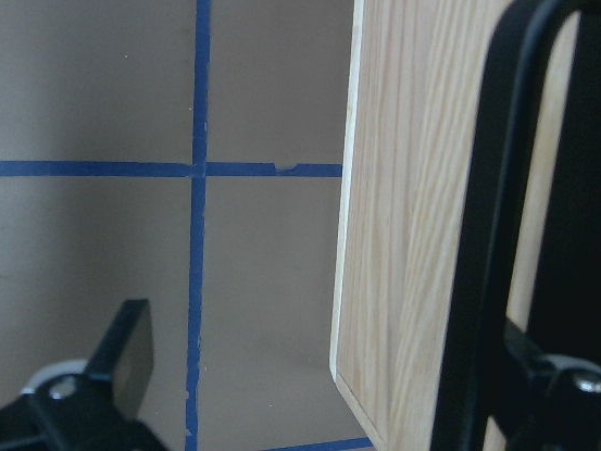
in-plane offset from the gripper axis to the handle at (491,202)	Right by 4cm / up by 5cm.
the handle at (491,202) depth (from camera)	11cm.
